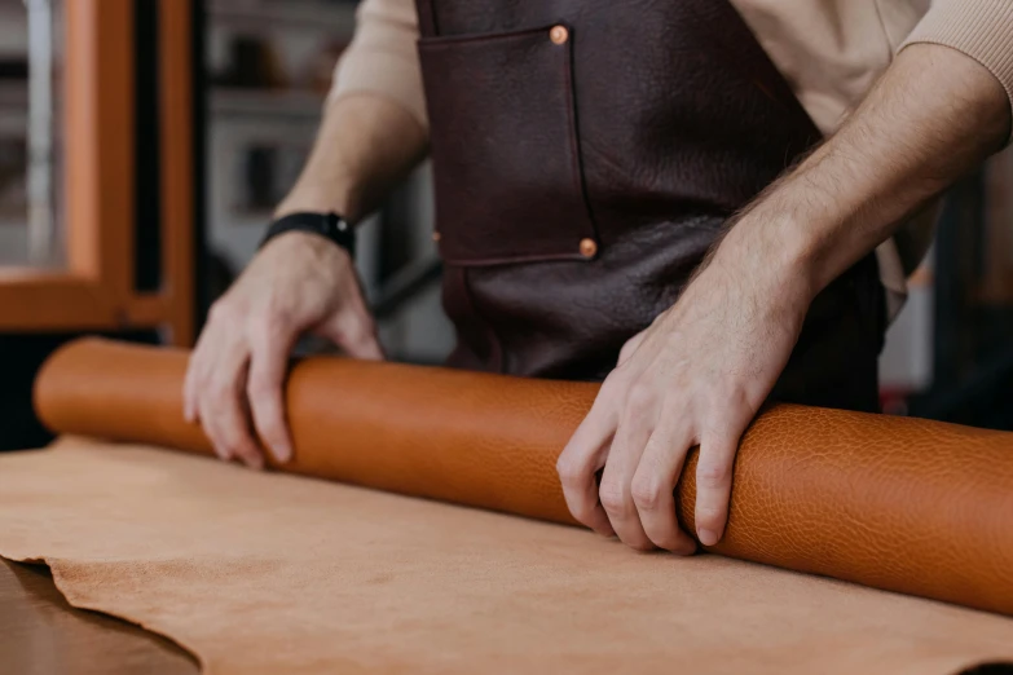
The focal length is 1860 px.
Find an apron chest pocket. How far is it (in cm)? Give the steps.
Position in the image: (505, 146)
Endpoints: (492, 35), (520, 260)
Span in pixels = sqrt((520 - 492)**2 + (260 - 35)**2) = 227 px
Real span ~ 15.6 cm
Distance = focal length * real span / span in pixels = 1860 * 15.6 / 227 = 127.8 cm
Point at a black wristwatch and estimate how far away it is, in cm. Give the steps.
Position in the image: (317, 228)
Endpoints: (271, 224), (355, 233)
Span in pixels = sqrt((355 - 271)**2 + (233 - 224)**2) = 84 px
Real span ~ 6.4 cm
Distance = focal length * real span / span in pixels = 1860 * 6.4 / 84 = 141.7 cm
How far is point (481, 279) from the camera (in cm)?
131.6
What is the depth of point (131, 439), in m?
1.40
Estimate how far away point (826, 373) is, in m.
1.24
